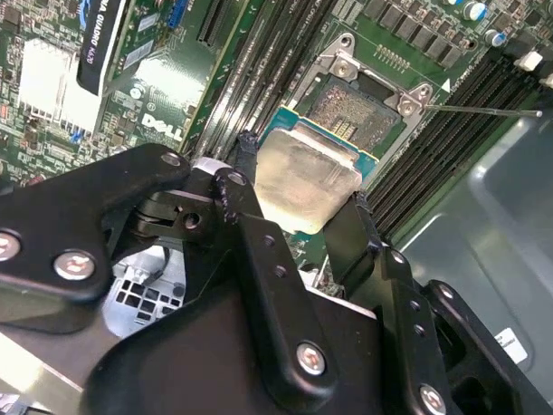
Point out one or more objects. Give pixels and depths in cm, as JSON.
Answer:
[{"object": "dark square socket", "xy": [357, 111], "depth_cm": 21.5}, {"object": "cpu", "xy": [308, 183], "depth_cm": 14.4}]

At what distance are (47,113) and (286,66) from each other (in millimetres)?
148

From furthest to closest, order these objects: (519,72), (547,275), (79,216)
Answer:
(519,72) > (547,275) > (79,216)

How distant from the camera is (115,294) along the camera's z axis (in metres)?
0.298

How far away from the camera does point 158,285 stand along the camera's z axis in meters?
0.322

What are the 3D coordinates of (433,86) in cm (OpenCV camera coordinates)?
(9.1, -7.1, 20.8)

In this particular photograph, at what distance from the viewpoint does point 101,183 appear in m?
0.081

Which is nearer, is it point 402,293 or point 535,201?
point 402,293

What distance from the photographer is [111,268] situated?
6.5 cm

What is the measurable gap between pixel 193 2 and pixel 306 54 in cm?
6.5

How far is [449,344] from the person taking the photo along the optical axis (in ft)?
0.334

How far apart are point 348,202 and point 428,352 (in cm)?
7.7

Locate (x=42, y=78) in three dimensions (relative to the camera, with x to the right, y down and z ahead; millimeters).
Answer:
(-133, -73, 199)

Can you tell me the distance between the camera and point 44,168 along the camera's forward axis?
0.243m

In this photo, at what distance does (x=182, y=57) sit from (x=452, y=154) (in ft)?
0.580

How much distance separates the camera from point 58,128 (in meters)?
0.225

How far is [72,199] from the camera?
0.072 meters

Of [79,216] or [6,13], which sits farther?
[6,13]
